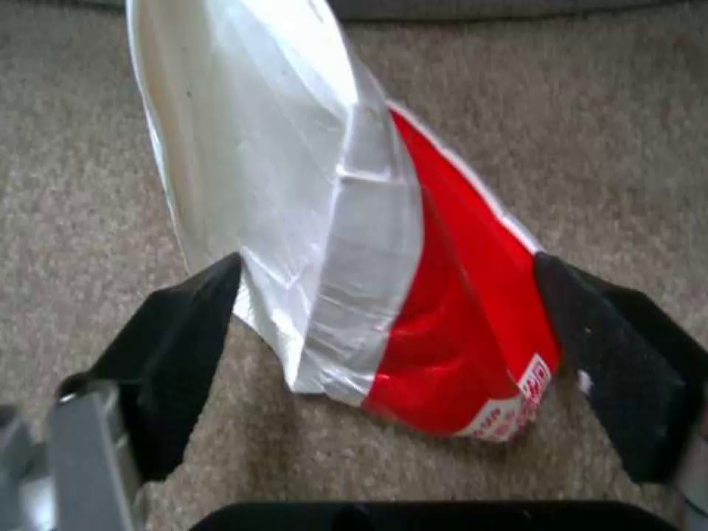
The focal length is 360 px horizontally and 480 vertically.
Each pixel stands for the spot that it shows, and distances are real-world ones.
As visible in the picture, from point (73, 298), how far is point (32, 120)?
0.08 metres

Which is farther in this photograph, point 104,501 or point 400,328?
point 400,328

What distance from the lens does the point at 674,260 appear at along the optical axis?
0.401 ft

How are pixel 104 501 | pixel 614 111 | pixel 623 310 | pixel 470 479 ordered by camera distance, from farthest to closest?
pixel 614 111 > pixel 470 479 > pixel 623 310 > pixel 104 501

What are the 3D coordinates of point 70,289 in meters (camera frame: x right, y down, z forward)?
(-0.117, 0.007, 0.145)

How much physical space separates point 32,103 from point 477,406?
0.746 ft

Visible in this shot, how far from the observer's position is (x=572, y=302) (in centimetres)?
9.9

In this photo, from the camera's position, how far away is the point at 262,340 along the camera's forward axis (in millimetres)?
131

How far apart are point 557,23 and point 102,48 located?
8.67 inches

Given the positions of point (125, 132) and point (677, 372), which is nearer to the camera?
point (677, 372)

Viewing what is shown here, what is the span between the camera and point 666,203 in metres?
0.13

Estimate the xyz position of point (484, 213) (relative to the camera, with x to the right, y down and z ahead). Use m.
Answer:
(0.041, -0.012, 0.115)

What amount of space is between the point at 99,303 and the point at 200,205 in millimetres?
64

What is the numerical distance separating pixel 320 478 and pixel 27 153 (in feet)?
0.58

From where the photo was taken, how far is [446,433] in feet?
0.35

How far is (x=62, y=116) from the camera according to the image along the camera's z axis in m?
0.17

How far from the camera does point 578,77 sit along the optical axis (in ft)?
0.48

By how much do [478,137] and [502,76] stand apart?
25 mm

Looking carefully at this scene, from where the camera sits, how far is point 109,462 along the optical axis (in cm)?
6.0

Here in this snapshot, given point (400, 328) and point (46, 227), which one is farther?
point (46, 227)

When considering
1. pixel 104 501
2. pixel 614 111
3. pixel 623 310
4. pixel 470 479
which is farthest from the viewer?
pixel 614 111

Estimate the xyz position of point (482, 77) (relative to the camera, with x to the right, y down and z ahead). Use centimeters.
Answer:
(5.3, -6.0, 15.3)

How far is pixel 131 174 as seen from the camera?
15.9 cm
